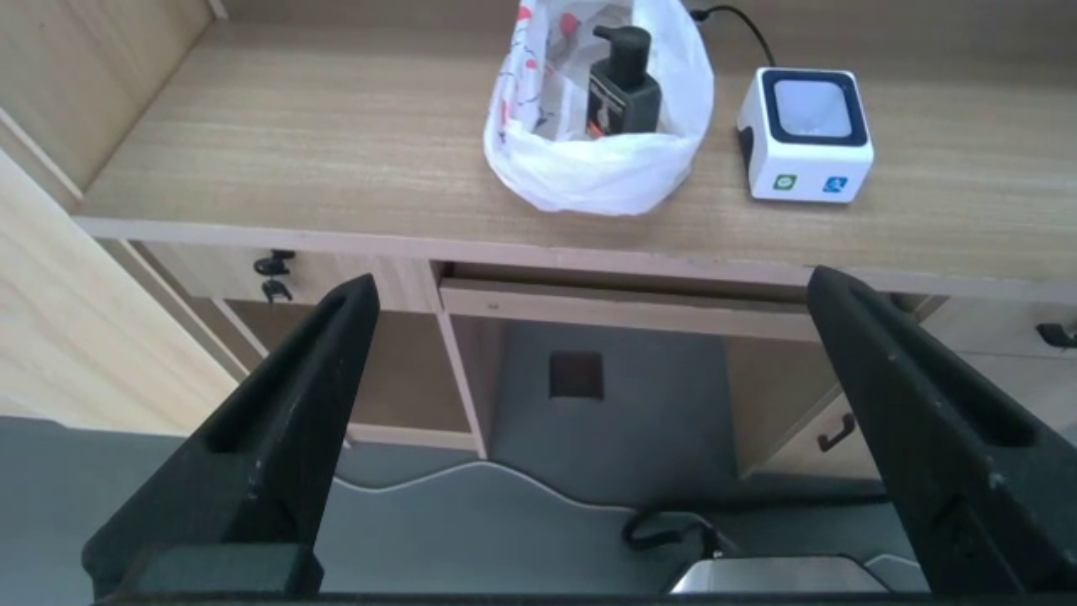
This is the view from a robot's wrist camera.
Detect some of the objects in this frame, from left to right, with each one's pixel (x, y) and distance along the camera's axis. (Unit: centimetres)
1. white plastic bag: [535, 142], 42.3 cm
2. black pump bottle: [623, 98], 43.6 cm

